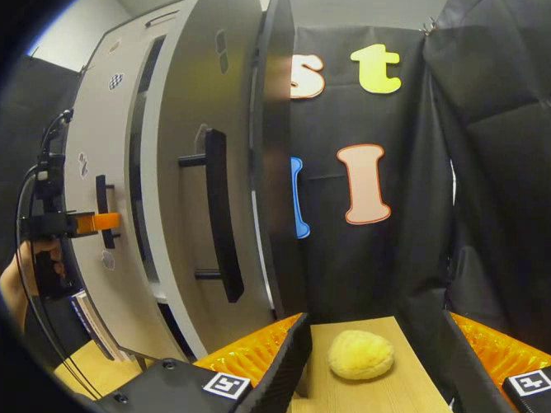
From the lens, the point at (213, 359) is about four inches away.
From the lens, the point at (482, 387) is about two inches away.
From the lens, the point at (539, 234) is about thirteen inches away.
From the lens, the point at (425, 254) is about thirty-two inches away.
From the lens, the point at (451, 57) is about twenty-two inches away.
